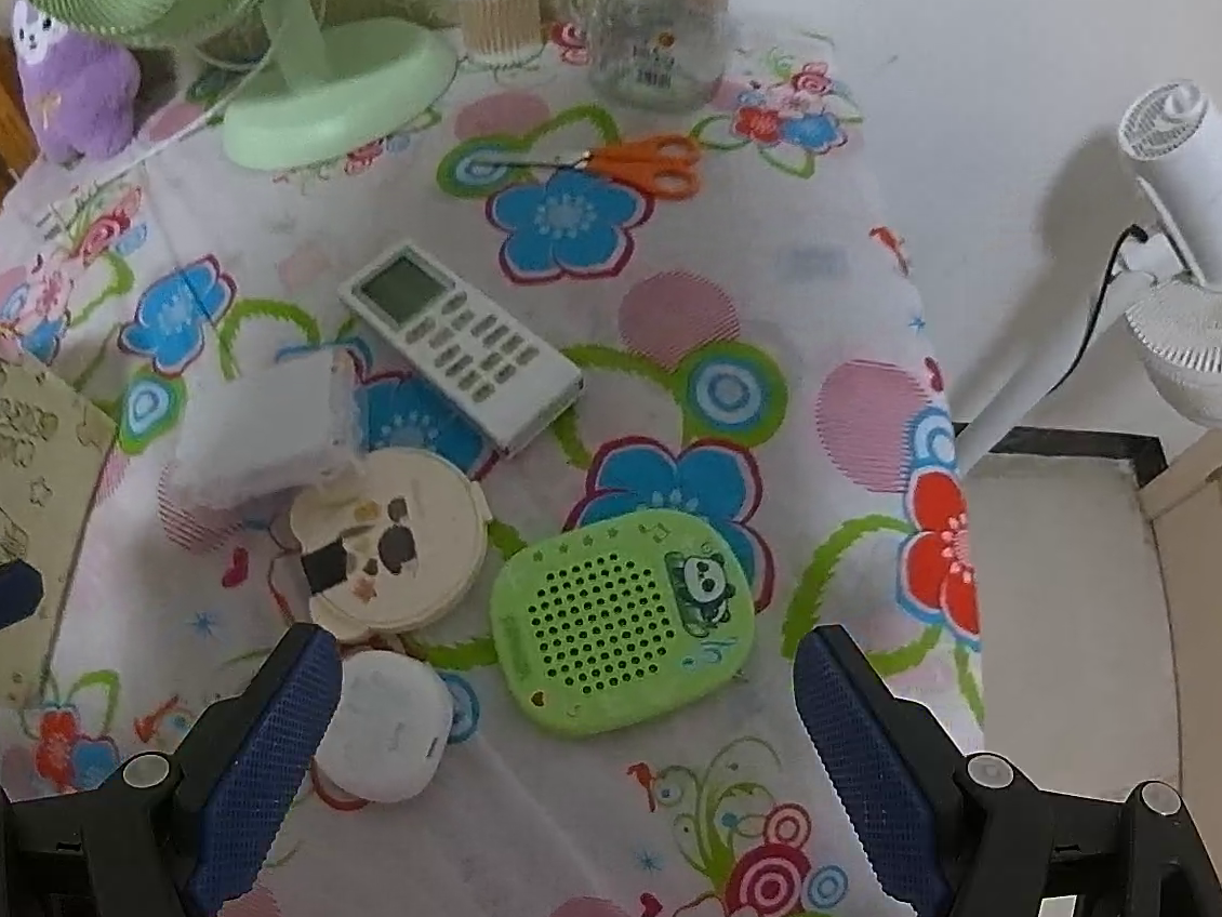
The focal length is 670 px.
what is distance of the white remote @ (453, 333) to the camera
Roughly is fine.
27 centimetres
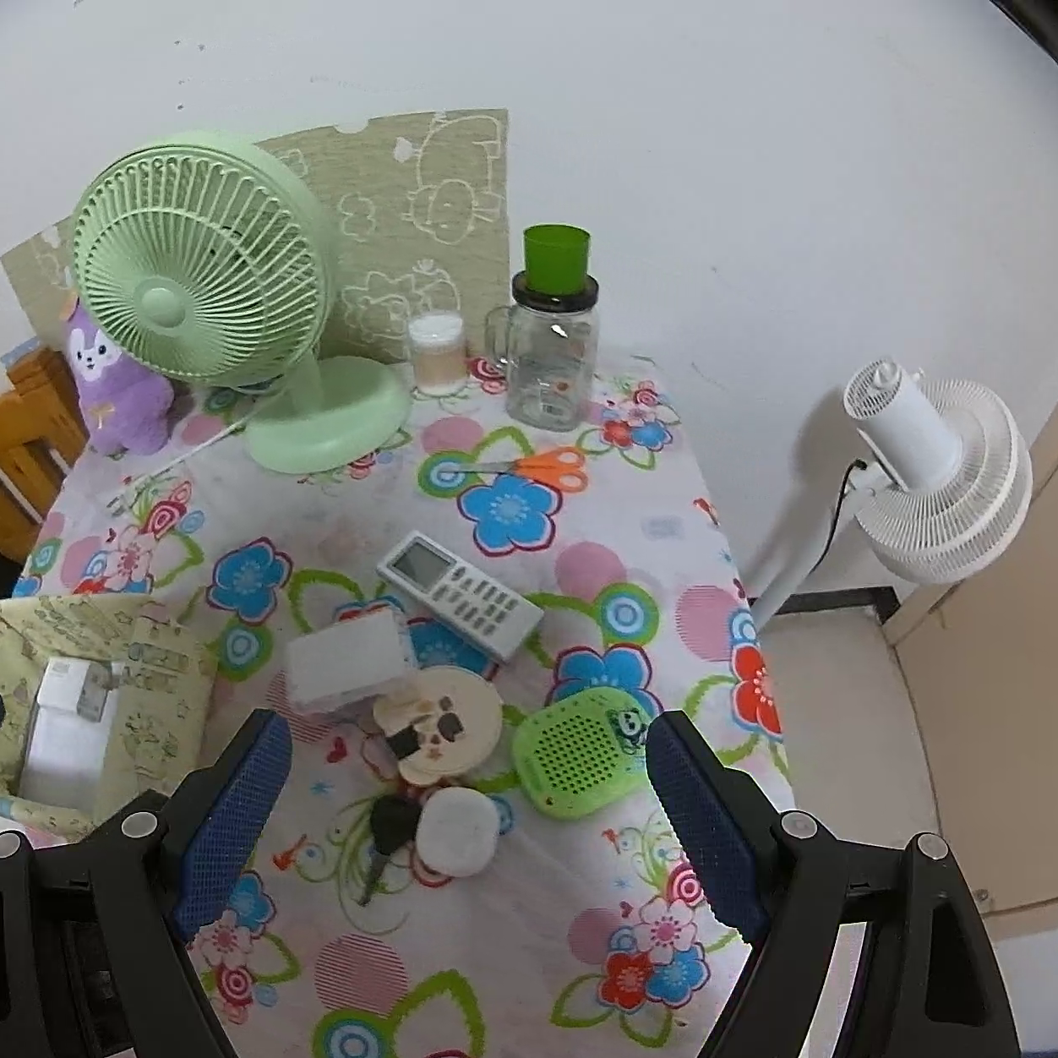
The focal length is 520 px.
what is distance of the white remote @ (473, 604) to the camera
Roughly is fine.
35 centimetres
